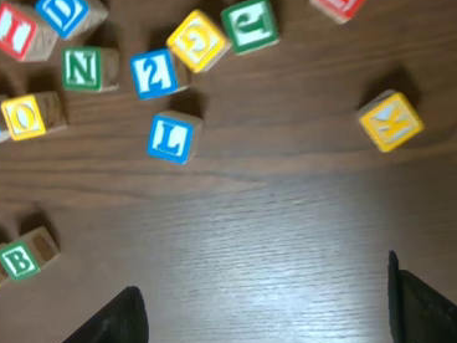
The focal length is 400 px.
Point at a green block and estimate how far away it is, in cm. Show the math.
Location: (18, 260)
Opposite edges: (9, 244), (27, 276)
Size in pixels = sqrt((27 - 9)^2 + (276 - 244)^2) = 37 px
Actual size: about 3.0 cm
Distance from the camera = focal length * actual size / size in pixels = 400 * 3.0 / 37 = 32.4 cm
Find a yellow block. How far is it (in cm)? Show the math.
Location: (198, 42)
Opposite edges: (181, 25), (216, 60)
Size in pixels = sqrt((216 - 181)^2 + (60 - 25)^2) = 49 px
Actual size: about 3.3 cm
Distance from the camera = focal length * actual size / size in pixels = 400 * 3.3 / 49 = 26.9 cm
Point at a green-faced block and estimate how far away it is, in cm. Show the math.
Location: (250, 22)
Opposite edges: (243, 3), (258, 49)
Size in pixels = sqrt((258 - 243)^2 + (49 - 3)^2) = 48 px
Actual size: about 3.1 cm
Distance from the camera = focal length * actual size / size in pixels = 400 * 3.1 / 48 = 25.8 cm
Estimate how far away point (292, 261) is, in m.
0.34
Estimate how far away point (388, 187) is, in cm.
31.2
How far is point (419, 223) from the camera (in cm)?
31.6
